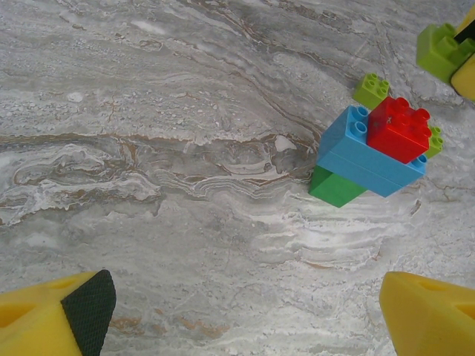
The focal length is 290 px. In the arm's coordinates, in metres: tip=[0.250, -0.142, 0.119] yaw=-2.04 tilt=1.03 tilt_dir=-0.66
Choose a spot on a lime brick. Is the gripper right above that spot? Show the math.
Lime brick: at (372, 90)
Going straight down, the gripper lands at: (192, 320)
Offset right in the picture ≈ 0.177 m
Offset up in the picture ≈ 0.238 m
Picture right, in the arm's axes = (cos(yaw), sin(yaw)) = (cos(-2.04), sin(-2.04)) = (-0.452, -0.892)
Picture up, in the arm's axes = (-sin(yaw), cos(yaw)) = (0.892, -0.452)
Move = offset right × picture right + offset up × picture up = 0.177 × (-0.452, -0.892) + 0.238 × (0.892, -0.452) = (0.132, -0.265) m
Goal = tip + move = (0.250, -0.142) + (0.132, -0.265) = (0.382, -0.407) m
Distance to move = √(0.132² + (-0.265)²) = 0.296 m
Lined up (within 0.02 m)? 0.296 ≥ 0.02, so no
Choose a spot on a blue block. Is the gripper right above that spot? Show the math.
Blue block: at (335, 163)
Going straight down, the gripper lands at: (192, 320)
Offset right in the picture ≈ 0.085 m
Offset up in the picture ≈ 0.100 m
Picture right, in the arm's axes = (cos(yaw), sin(yaw)) = (cos(-2.04), sin(-2.04)) = (-0.452, -0.892)
Picture up, in the arm's axes = (-sin(yaw), cos(yaw)) = (0.892, -0.452)
Move = offset right × picture right + offset up × picture up = 0.085 × (-0.452, -0.892) + 0.100 × (0.892, -0.452) = (0.051, -0.121) m
Goal = tip + move = (0.250, -0.142) + (0.051, -0.121) = (0.301, -0.263) m
Distance to move = √(0.051² + (-0.121)²) = 0.131 m
Lined up (within 0.02 m)? 0.131 ≥ 0.02, so no
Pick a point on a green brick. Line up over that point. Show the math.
Green brick: at (332, 188)
Going straight down, the gripper lands at: (192, 320)
Offset right in the picture ≈ 0.101 m
Offset up in the picture ≈ 0.099 m
Picture right, in the arm's axes = (cos(yaw), sin(yaw)) = (cos(-2.04), sin(-2.04)) = (-0.452, -0.892)
Picture up, in the arm's axes = (-sin(yaw), cos(yaw)) = (0.892, -0.452)
Move = offset right × picture right + offset up × picture up = 0.101 × (-0.452, -0.892) + 0.099 × (0.892, -0.452) = (0.043, -0.135) m
Goal = tip + move = (0.250, -0.142) + (0.043, -0.135) = (0.293, -0.277) m
Distance to move = √(0.043² + (-0.135)²) = 0.142 m
Lined up to begin with (within 0.02 m)? 0.142 ≥ 0.02, so no
